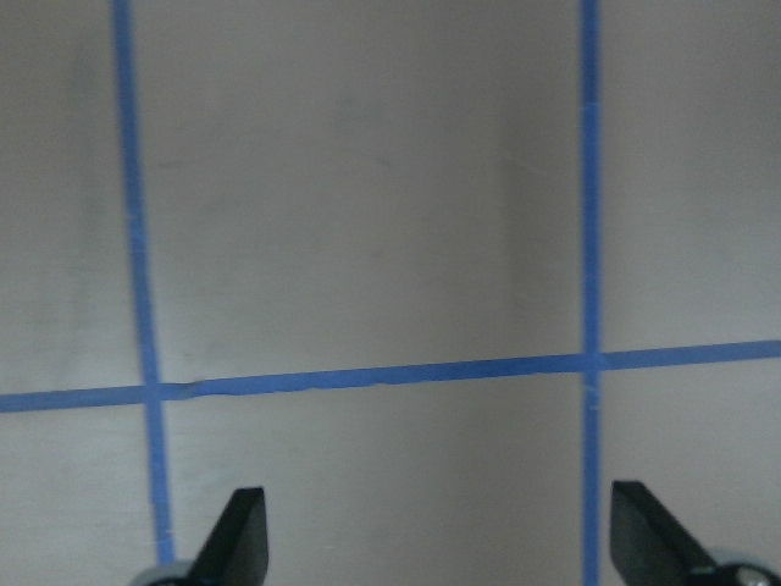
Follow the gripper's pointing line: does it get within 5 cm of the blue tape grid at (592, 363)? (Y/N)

N

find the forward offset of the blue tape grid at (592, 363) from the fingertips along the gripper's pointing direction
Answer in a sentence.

Measured along the approach axis, the fingertips are short of the blue tape grid at (592, 363) by 15.4 cm.

